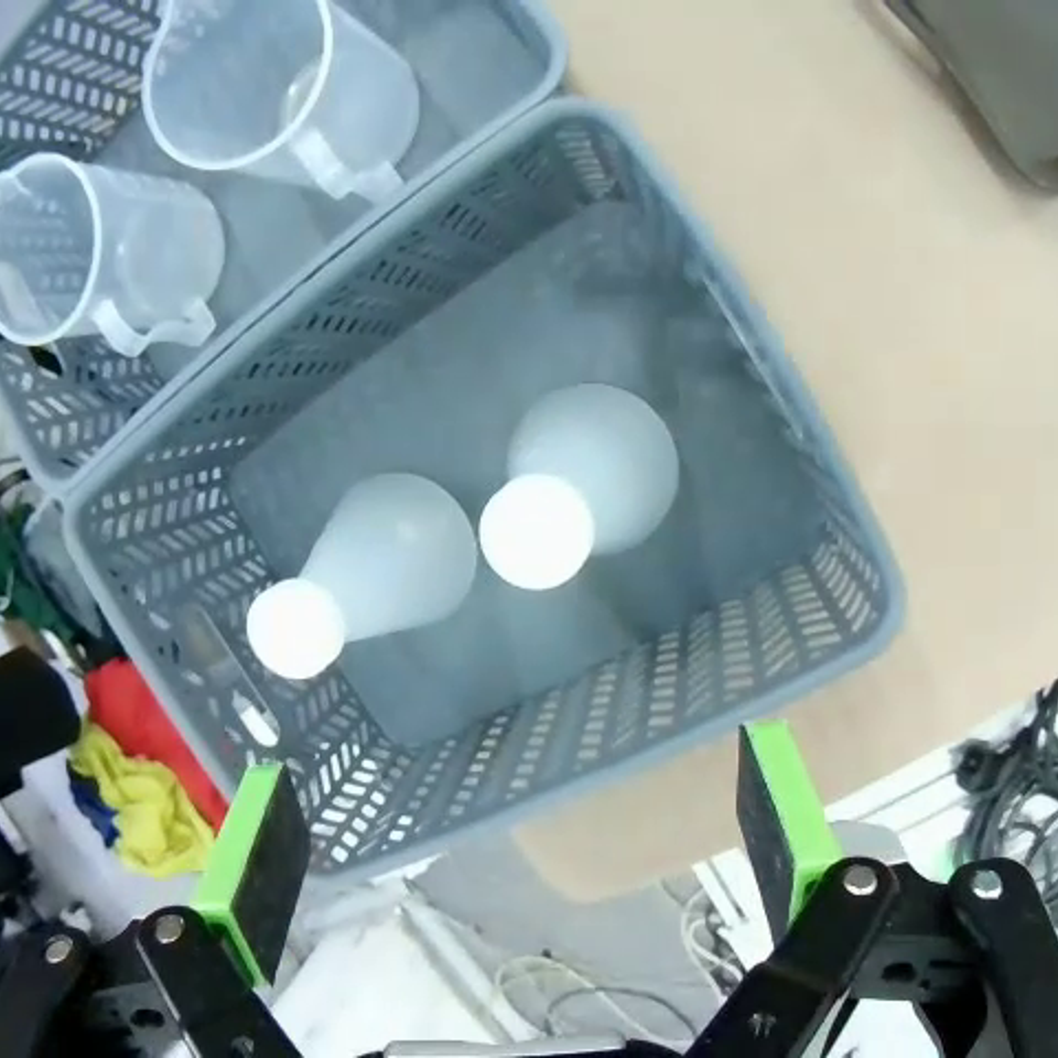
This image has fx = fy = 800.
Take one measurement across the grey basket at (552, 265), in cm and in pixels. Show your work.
Physical size ≈ 22.2 cm
Opposite edges: (312, 280), (632, 769)
Size in the image = √((632 − 312)² + (769 − 280)²) = 584 px
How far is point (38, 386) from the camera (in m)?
0.373
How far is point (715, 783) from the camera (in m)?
0.422
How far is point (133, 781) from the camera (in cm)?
144.4
